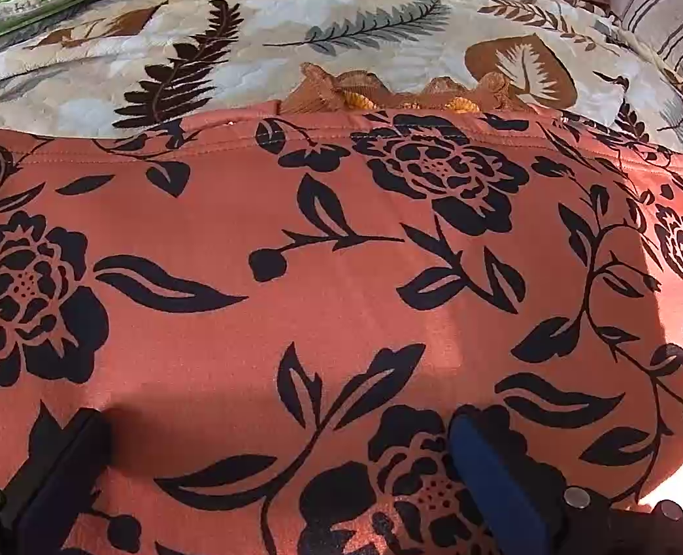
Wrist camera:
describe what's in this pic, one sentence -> An orange fabric item with a dark floral print and a brown ruffled trim lies on a pale leaf-print bedspread, with two gripper fingers in the foreground.
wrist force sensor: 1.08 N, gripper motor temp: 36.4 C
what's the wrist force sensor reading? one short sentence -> The wrist force sensor reads 1.08 N.
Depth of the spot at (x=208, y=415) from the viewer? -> 96 mm
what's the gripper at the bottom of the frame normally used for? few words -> grasping and holding objects
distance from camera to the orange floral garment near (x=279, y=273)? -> 121 mm
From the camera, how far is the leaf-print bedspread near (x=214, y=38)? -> 267 mm
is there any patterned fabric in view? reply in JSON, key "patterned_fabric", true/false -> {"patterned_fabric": true}
